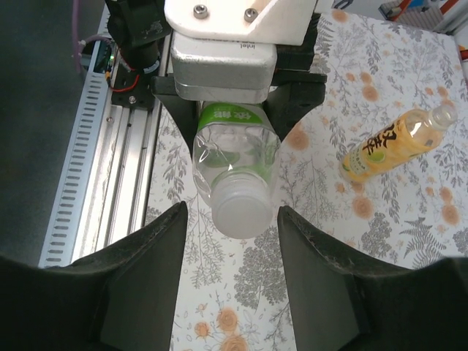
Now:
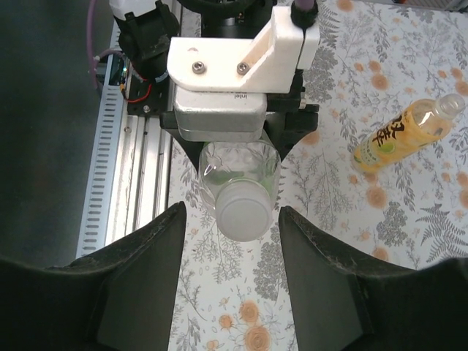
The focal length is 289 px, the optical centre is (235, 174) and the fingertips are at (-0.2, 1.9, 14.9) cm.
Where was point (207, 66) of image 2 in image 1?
[210, 11]
